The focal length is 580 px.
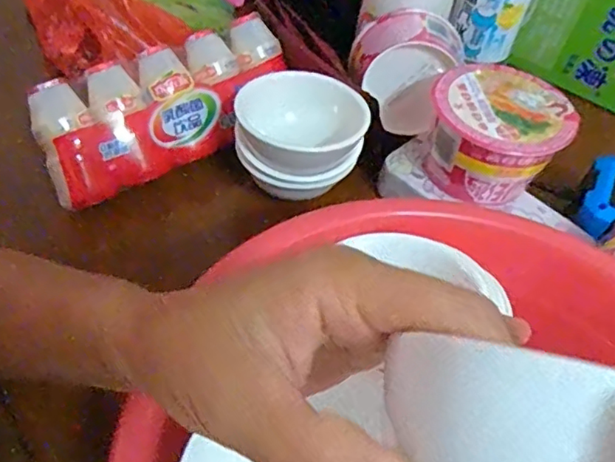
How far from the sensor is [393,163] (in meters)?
0.47

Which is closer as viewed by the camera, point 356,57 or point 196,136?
point 196,136

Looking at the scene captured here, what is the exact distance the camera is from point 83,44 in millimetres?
502

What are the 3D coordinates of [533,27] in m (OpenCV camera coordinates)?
(0.226, -0.208, 0.608)

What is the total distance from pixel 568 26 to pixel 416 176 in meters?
0.26

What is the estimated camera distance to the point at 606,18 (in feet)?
1.83

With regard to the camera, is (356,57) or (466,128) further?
(356,57)

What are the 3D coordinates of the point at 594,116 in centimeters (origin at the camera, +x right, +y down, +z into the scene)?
(28.5, -11.7, 61.2)

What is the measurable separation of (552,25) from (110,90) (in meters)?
0.44

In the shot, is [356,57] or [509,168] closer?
[509,168]

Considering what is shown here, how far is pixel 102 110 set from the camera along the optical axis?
16.16 inches

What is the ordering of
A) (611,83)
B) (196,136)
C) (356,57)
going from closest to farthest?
(196,136), (356,57), (611,83)

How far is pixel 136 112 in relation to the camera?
1.405 feet

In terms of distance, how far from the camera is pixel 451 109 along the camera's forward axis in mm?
421

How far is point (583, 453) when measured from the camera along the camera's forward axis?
0.12 metres

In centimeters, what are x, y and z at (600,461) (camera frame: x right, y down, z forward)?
(5.3, 4.2, 11.5)

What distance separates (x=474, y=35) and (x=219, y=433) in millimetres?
493

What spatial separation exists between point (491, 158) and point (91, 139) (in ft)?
0.92

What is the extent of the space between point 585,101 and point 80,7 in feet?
1.63

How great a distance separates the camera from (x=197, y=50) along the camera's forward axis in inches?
18.19

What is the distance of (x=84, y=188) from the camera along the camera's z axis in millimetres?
417

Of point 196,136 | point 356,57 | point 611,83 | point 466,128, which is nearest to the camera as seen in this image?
point 466,128

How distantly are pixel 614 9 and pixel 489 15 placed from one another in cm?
11.6
